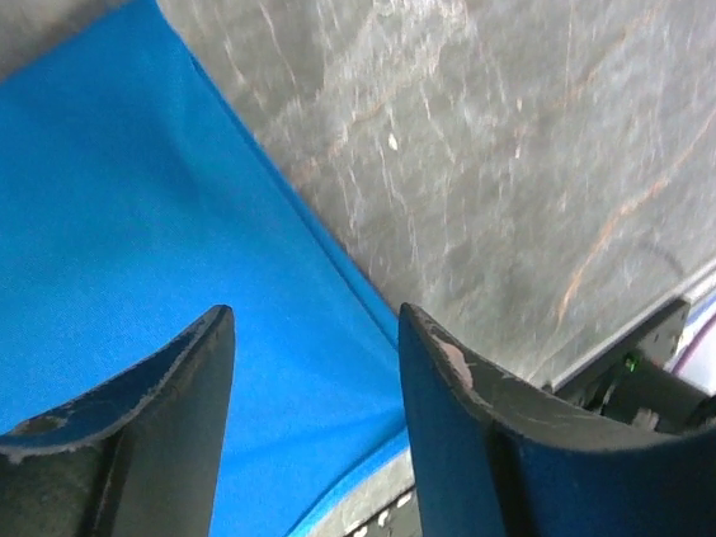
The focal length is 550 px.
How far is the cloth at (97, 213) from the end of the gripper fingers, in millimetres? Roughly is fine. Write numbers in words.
Sixty-eight millimetres.
